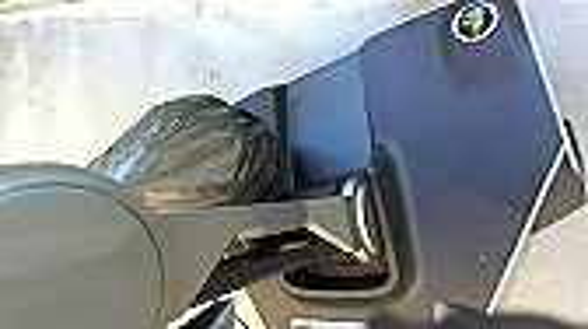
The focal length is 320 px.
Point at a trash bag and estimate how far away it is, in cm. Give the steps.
Location: (194, 159)
Edges: (106, 152), (274, 152)
Apparent size = 274 - 106 = 168 px
Actual size ~ 25.5 cm
Depth = focal length * actual size / apparent size = 320 * 25.5 / 168 = 48.6 cm
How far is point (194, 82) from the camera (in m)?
1.219
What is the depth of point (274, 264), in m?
0.308
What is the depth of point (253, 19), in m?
1.015
